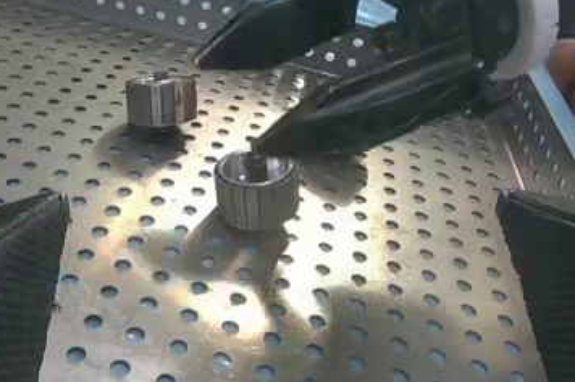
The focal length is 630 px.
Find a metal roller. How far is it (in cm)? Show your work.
Pixel: (257, 184)
Opposite edges: (217, 191), (297, 191)
Size in pixels = 297 - 217 = 80 px
Real size ≈ 3.3 cm
Distance from the camera = focal length × real size / size in pixels = 630 × 3.3 / 80 = 26.0 cm
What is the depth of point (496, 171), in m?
0.34
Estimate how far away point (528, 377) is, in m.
0.21
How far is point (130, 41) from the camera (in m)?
0.41
